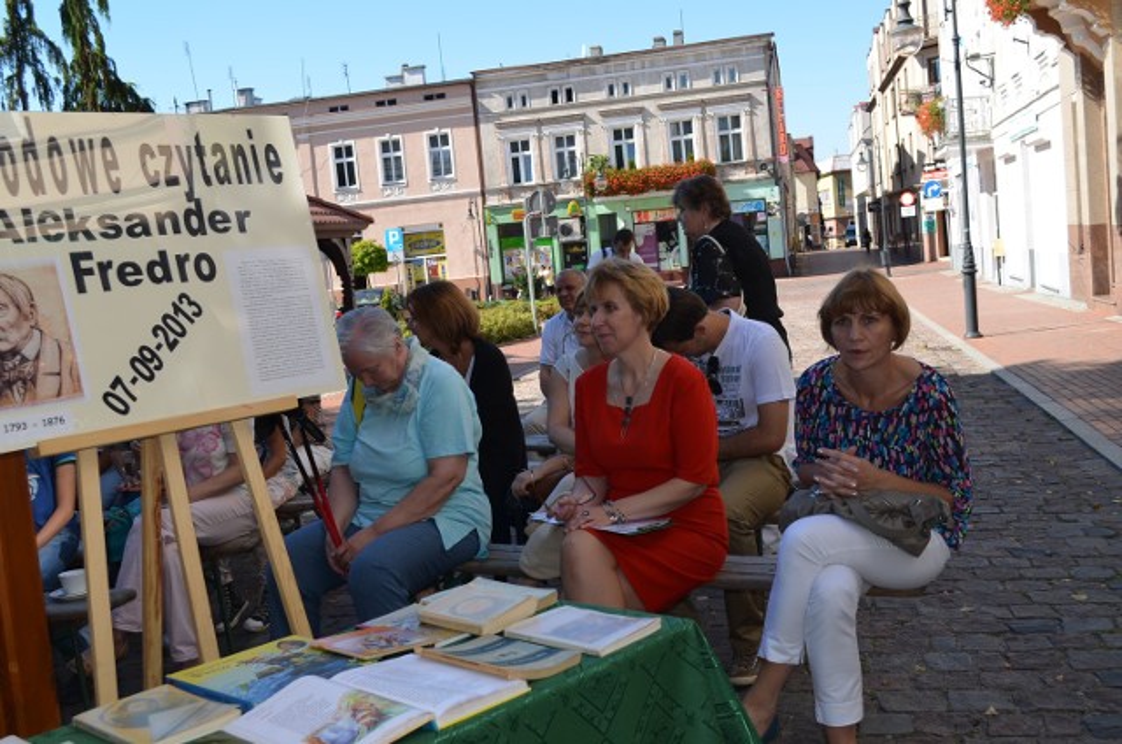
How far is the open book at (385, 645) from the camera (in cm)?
281.8
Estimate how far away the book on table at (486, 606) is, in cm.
294.3
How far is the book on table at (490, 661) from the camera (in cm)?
260.4
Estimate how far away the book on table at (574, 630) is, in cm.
277.0
